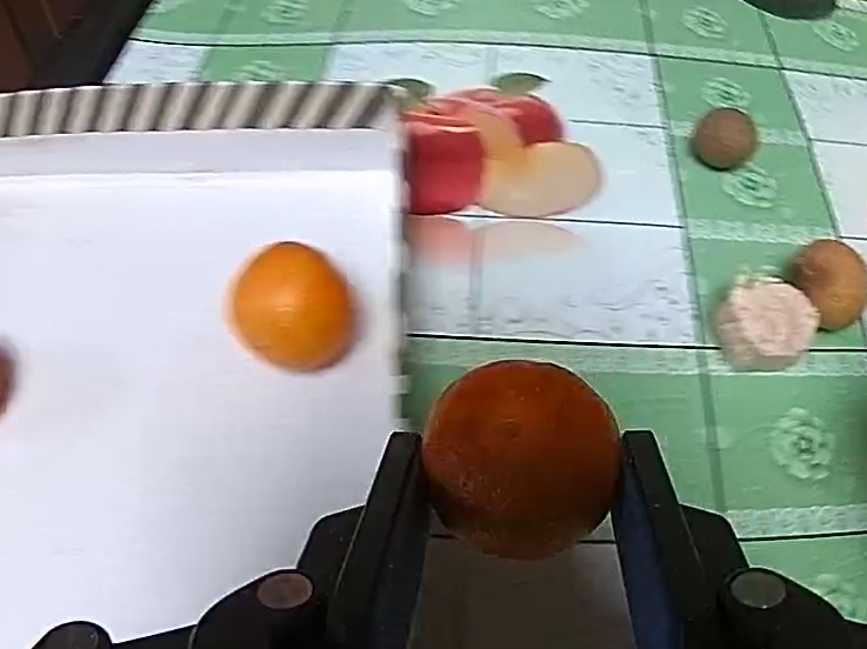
### The orange at (x=289, y=308) wider than 67 mm? (Y/N)
N

### left or right: which way must the orange at (x=289, y=308) shift to be centred horizontally in the frame?
right

